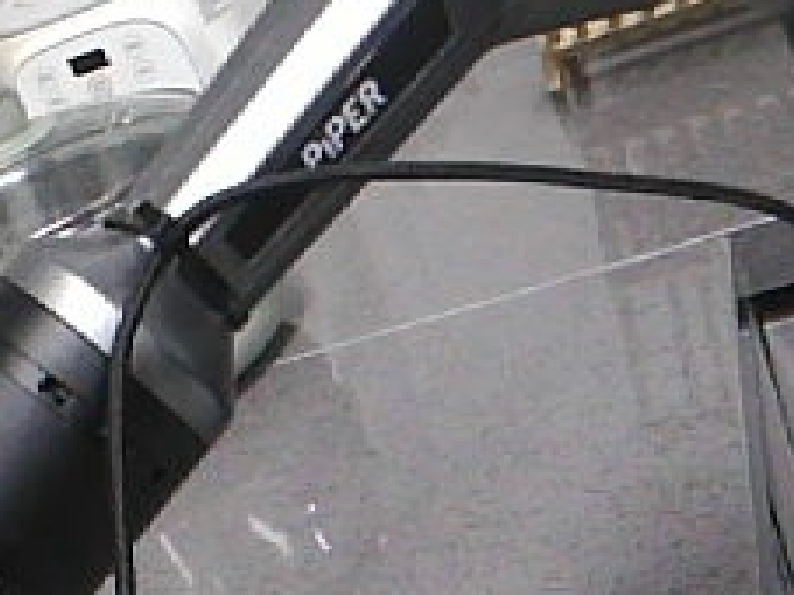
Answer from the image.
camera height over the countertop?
381 millimetres
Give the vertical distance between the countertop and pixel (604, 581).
0 millimetres
